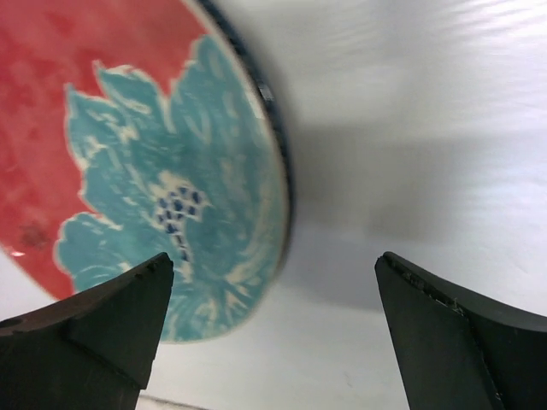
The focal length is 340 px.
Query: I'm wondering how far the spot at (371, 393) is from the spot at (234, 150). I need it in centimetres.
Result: 18 cm
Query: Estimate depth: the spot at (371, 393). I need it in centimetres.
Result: 22 cm
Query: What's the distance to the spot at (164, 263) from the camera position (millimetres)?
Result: 137 mm
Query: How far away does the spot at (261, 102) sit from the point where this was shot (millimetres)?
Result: 124 mm
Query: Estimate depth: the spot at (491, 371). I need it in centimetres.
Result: 7 cm
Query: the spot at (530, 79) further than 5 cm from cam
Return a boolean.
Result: True
